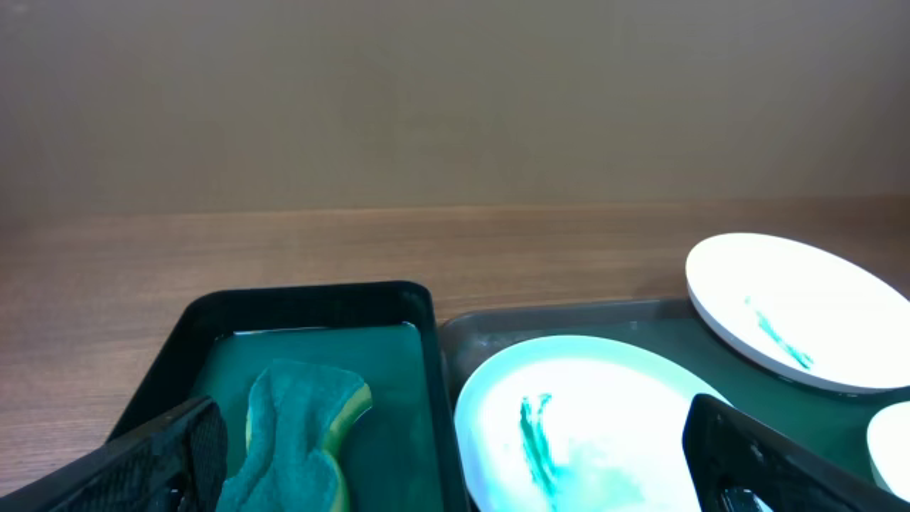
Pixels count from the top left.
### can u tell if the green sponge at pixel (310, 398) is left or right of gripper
Left.

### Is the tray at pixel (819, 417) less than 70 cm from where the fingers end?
Yes.

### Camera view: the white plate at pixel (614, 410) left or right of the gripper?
Right.

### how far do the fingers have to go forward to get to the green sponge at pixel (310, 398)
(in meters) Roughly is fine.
0.14 m.

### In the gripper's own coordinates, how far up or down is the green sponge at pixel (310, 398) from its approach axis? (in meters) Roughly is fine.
Down 0.13 m.

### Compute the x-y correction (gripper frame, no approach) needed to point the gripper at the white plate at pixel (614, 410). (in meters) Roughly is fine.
Right 0.11 m and down 0.16 m.

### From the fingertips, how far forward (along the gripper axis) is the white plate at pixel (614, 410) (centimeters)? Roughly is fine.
16 cm.

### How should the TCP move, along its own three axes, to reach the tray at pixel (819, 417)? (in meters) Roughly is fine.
Right 0.25 m, down 0.17 m and forward 0.17 m.

